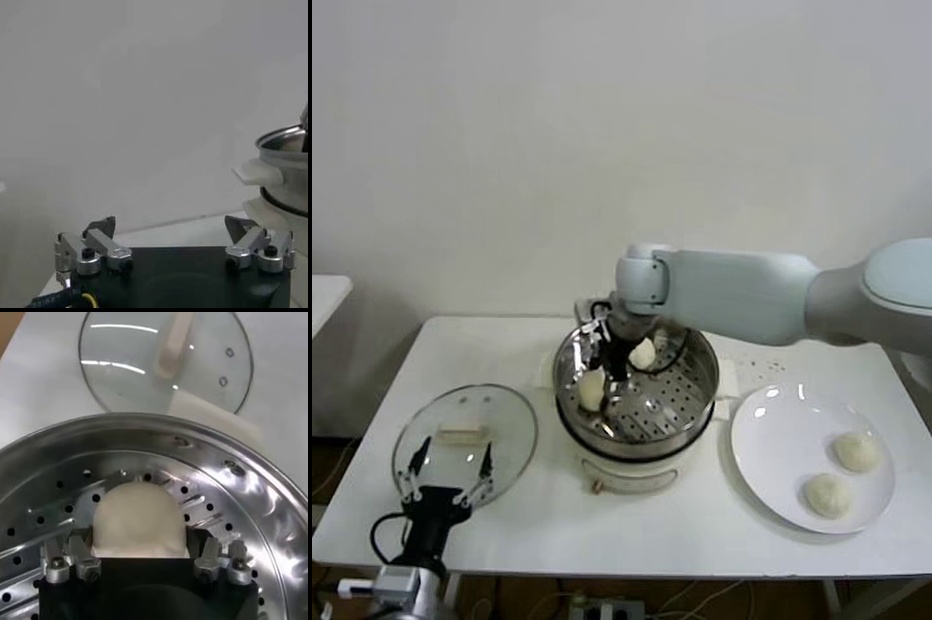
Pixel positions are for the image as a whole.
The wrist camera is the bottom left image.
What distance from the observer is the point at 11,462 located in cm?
16.6

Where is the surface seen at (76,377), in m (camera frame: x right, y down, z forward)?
(-0.118, -0.134, 0.412)

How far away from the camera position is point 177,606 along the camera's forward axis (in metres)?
0.12

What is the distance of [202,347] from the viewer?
0.47 meters

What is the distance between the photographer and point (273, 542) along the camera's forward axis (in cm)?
23.0

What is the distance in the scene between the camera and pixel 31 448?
16.5 cm

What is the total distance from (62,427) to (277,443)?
1.268 feet

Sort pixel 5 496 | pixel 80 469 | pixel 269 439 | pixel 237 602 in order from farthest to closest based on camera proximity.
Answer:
pixel 269 439 → pixel 80 469 → pixel 5 496 → pixel 237 602

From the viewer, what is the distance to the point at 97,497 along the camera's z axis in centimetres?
23.7

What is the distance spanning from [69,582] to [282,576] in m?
0.17

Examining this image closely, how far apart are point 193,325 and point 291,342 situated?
0.18 m

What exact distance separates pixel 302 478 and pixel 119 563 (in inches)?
15.55

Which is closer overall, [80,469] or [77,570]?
[77,570]

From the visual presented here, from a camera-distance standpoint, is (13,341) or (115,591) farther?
(13,341)

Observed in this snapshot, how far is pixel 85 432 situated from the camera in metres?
0.18

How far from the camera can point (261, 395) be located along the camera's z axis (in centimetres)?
47.5

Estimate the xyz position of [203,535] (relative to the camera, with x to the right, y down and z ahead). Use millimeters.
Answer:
(36, 52, 210)
